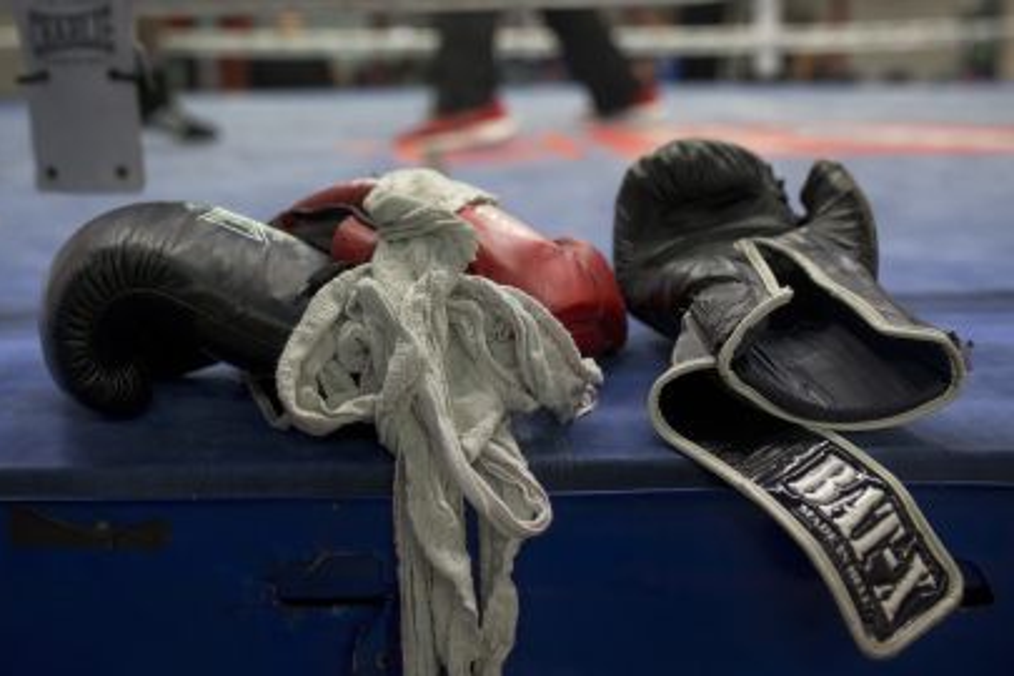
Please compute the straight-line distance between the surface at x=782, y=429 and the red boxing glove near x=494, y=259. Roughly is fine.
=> I get 24 cm.
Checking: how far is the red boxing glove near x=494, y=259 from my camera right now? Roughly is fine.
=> Its depth is about 124 cm.
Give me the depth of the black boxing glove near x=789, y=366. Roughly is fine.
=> Maybe 120 cm.
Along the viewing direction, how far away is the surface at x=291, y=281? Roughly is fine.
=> I'd say 120 cm.
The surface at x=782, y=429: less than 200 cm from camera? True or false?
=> true
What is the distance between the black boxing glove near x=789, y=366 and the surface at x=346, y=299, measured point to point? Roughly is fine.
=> That's roughly 31 cm.
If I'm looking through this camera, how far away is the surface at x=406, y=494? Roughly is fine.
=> It's roughly 112 cm from the lens.
